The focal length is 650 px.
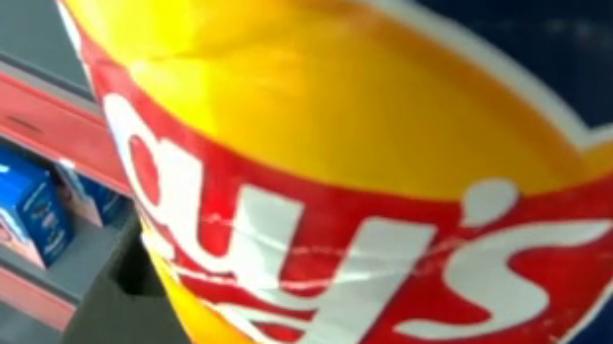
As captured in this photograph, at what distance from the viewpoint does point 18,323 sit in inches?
42.30

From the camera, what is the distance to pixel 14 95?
375 mm

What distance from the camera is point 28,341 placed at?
41.92 inches

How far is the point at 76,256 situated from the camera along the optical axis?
71.8 centimetres

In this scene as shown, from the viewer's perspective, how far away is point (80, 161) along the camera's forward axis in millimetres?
376

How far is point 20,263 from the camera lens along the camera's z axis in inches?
28.34

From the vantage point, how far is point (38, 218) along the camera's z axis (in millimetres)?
672
